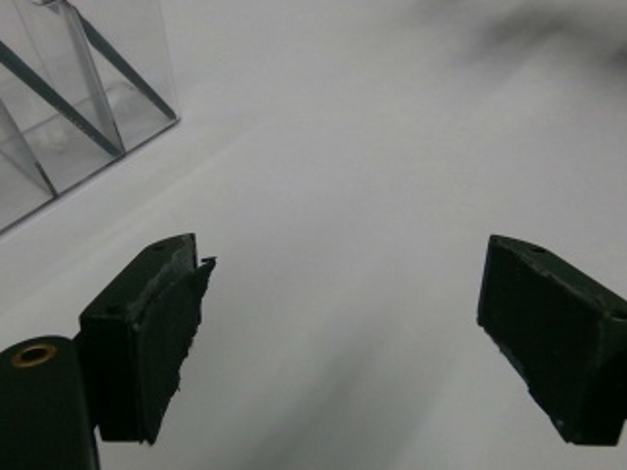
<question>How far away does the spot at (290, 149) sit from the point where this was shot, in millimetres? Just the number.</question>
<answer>246</answer>
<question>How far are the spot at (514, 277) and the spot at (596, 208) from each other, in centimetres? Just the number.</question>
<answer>19.2</answer>
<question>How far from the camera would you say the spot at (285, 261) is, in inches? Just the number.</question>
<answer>7.9</answer>
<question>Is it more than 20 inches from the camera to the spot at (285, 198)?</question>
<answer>nope</answer>
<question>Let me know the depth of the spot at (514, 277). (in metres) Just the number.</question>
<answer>0.090</answer>
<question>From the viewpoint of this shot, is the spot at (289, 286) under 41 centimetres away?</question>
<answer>yep</answer>
